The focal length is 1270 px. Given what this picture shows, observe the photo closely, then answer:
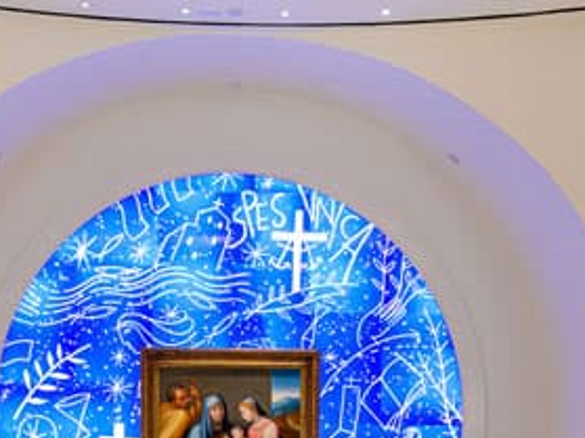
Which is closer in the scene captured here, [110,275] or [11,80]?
[11,80]

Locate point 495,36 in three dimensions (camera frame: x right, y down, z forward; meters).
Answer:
(1.31, -1.17, 8.32)

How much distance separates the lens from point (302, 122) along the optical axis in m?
9.80

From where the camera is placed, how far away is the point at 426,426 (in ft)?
32.1

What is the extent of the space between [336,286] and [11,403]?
2646 millimetres

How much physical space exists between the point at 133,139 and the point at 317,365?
7.29 feet

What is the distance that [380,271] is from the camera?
32.4ft

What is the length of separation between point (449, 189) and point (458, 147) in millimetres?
747

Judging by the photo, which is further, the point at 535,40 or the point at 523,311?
the point at 523,311

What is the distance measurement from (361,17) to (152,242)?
8.42 ft

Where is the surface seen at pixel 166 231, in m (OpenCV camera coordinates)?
(-0.97, 0.10, 9.71)

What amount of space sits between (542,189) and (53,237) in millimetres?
3630

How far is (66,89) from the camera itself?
871 centimetres

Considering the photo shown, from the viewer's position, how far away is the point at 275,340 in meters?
9.69

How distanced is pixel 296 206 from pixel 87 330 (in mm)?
1876

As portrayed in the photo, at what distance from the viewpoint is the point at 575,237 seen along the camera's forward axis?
840cm

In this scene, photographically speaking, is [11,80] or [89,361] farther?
[89,361]

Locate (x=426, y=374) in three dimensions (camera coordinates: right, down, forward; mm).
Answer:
(1031, 1200, 9842)

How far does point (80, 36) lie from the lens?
26.9 feet

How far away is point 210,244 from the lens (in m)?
9.74

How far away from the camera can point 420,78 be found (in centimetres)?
840
